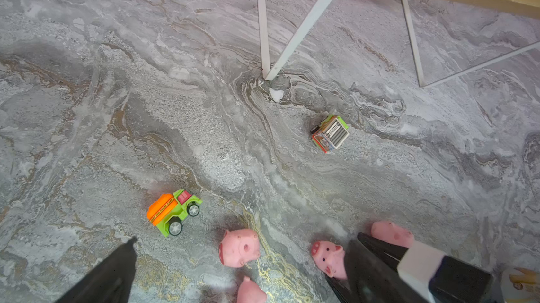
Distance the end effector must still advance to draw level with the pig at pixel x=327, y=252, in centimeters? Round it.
10 cm more.
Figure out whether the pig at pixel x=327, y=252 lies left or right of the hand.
right
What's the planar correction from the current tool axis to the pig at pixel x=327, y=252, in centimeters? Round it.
You'd move 10 cm right and 14 cm down.
